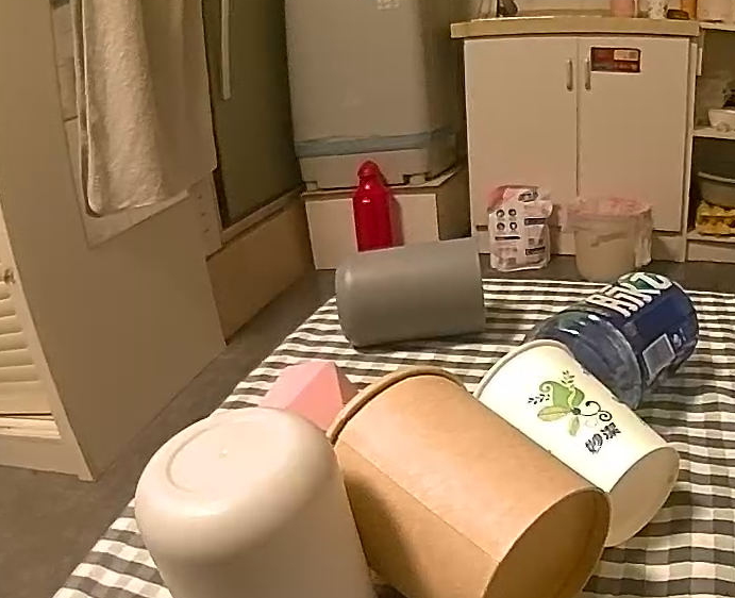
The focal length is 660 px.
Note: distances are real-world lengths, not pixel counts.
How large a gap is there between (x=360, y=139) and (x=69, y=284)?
1.095m

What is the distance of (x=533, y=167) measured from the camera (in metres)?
2.026

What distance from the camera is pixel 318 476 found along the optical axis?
0.185m

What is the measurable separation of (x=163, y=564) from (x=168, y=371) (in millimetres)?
1484

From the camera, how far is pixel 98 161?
1.336 metres

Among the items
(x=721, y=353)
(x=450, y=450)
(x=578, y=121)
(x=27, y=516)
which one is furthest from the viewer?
(x=578, y=121)

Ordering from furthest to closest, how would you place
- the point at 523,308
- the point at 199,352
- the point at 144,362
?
the point at 199,352
the point at 144,362
the point at 523,308

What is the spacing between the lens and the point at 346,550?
19.2 cm

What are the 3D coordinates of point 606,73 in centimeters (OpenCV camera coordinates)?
(66.9, -71.6, 183.5)

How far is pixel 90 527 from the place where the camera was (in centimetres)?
116.9

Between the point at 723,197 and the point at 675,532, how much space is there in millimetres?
1955

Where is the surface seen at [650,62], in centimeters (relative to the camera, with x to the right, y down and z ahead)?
(78.2, -75.5, 176.8)

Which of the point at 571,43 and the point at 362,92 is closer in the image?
the point at 571,43

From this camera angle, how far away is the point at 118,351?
1436 mm

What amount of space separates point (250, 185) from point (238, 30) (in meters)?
0.490

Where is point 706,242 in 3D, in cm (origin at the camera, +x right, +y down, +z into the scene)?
(105.4, -22.1, 189.5)

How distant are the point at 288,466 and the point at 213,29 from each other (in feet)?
6.003

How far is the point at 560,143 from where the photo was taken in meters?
1.965

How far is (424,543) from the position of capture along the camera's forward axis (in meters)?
0.198

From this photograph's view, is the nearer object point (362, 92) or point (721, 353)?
point (721, 353)

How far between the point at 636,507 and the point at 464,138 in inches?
83.17

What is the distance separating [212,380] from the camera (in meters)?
1.648

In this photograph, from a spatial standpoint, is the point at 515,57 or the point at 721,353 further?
the point at 515,57
